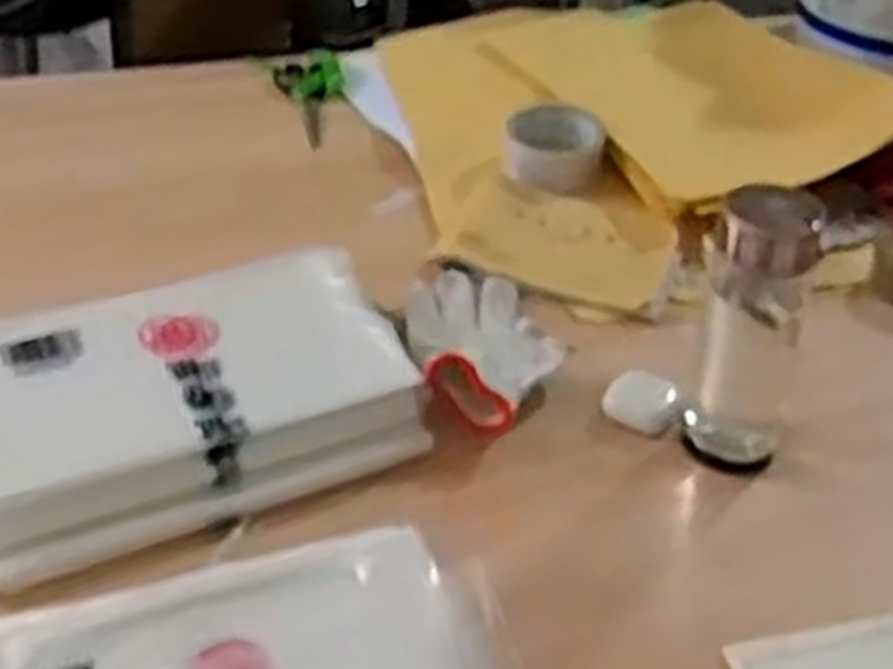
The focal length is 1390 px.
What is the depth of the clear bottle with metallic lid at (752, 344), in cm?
90.3
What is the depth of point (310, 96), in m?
1.36
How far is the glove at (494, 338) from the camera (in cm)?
100.3
